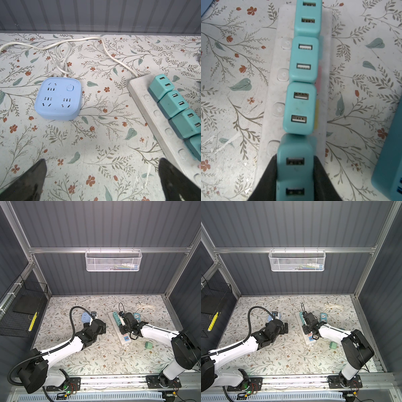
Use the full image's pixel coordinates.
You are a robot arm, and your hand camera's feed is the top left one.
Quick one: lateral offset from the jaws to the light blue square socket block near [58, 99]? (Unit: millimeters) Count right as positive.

-98

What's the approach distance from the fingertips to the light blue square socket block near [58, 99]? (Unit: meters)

0.171

